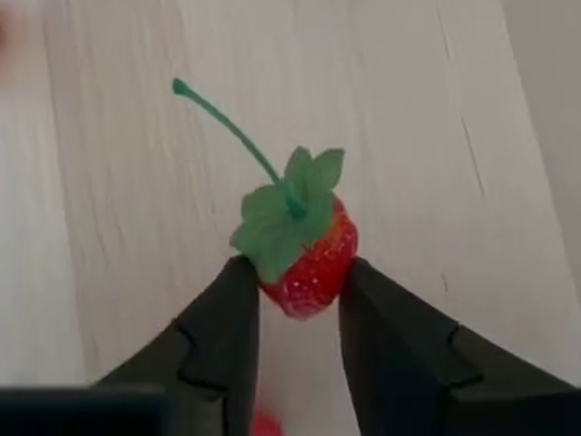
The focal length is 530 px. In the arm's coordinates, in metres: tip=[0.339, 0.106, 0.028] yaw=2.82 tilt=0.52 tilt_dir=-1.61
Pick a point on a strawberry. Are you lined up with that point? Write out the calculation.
Strawberry: pixel (302, 254)
Going straight down, the gripper lands at: (302, 282)
Gap right in the image: about 0.001 m
Gap up in the image: about 0.004 m
Image right, in the arm's axes = (cos(yaw), sin(yaw)) = (cos(2.82), sin(2.82)) = (-0.949, 0.316)
Image up, in the arm's axes = (-sin(yaw), cos(yaw)) = (-0.316, -0.949)
Move = gap right * image right + gap up * image up = 0.001 * (-0.949, 0.316) + 0.004 * (-0.316, -0.949) = (-0.002, -0.003) m
Target = tip + move = (0.339, 0.106) + (-0.002, -0.003) = (0.337, 0.103) m
Length of the move = sqrt((-0.002)^2 + (-0.003)^2) = 0.004 m
Lined up (within 0.02 m)? 0.004 < 0.02, so yes
